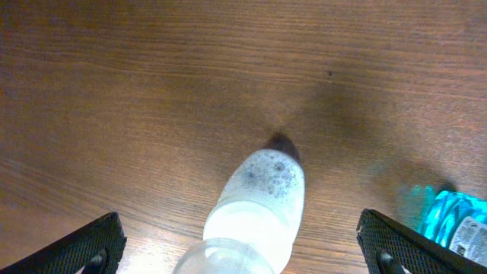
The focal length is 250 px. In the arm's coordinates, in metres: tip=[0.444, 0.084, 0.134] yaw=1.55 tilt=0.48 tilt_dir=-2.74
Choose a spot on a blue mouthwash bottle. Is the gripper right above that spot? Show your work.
Blue mouthwash bottle: at (453, 224)
Where the gripper would land: (275, 170)
Offset right in the image ≈ 0.131 m
Offset up in the image ≈ -0.028 m
Image right, in the arm's axes = (cos(yaw), sin(yaw)) = (cos(1.55), sin(1.55)) = (0.021, 1.000)
Image up, in the arm's axes = (-sin(yaw), cos(yaw)) = (-1.000, 0.021)
Move = offset right × image right + offset up × image up = 0.131 × (0.021, 1.000) + (-0.028) × (-1.000, 0.021) = (0.031, 0.130) m
Goal = tip + move = (0.444, 0.084) + (0.031, 0.130) = (0.475, 0.214) m
Distance to move = √(0.031² + 0.130²) = 0.134 m
Lined up (within 0.02 m)? 0.134 ≥ 0.02, so no
